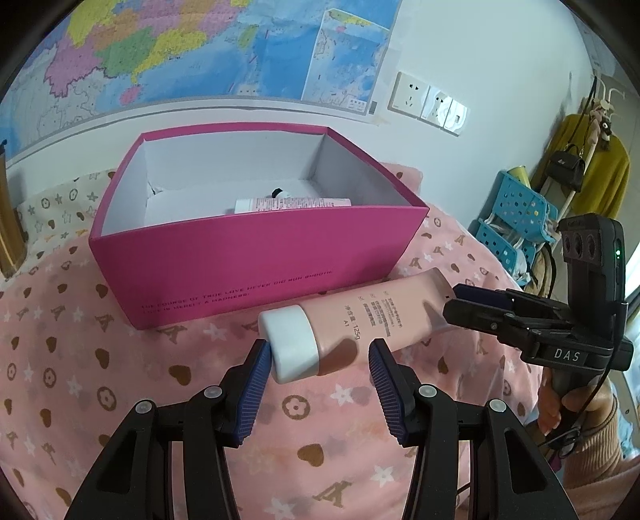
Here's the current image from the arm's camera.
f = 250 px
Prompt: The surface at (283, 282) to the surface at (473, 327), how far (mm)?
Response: 155 millimeters

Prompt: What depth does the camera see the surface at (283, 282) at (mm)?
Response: 213 millimeters

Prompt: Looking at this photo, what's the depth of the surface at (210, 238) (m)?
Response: 0.144 meters

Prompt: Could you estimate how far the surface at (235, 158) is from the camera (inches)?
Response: 12.6 inches

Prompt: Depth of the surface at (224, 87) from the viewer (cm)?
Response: 25.6 centimeters

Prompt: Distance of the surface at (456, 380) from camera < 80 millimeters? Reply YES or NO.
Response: NO

